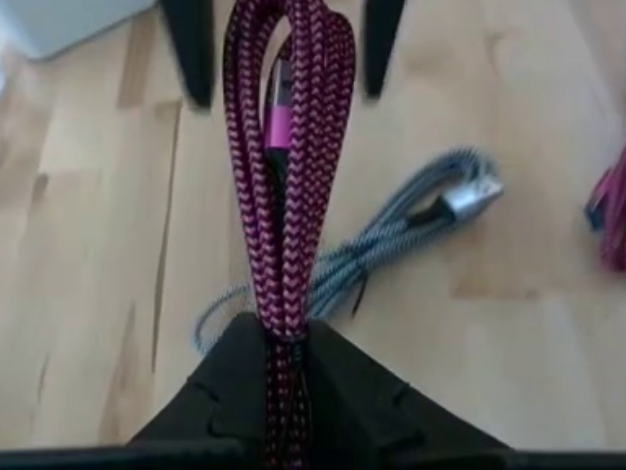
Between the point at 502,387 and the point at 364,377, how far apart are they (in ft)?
0.50

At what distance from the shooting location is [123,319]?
0.796ft

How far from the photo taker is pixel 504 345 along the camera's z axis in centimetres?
22.0

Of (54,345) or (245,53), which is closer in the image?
(245,53)

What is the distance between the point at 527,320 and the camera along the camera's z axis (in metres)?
0.22

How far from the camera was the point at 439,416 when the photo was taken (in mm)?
68

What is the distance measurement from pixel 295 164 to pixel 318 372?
0.04 m

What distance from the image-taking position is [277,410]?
8.8cm

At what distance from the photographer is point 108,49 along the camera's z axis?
1.133 ft

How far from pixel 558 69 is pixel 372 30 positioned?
0.703 ft

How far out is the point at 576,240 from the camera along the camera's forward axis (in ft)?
0.79

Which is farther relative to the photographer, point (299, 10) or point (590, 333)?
point (590, 333)

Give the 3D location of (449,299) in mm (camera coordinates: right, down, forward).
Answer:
(56, 27, 232)

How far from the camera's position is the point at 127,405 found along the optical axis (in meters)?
0.22

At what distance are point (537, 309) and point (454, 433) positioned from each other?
0.18 meters

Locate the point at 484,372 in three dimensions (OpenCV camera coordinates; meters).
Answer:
(0.066, 0.054, 0.215)

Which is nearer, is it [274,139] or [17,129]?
[274,139]

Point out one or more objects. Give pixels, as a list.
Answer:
- looped magenta braided USB cable [284, 147]
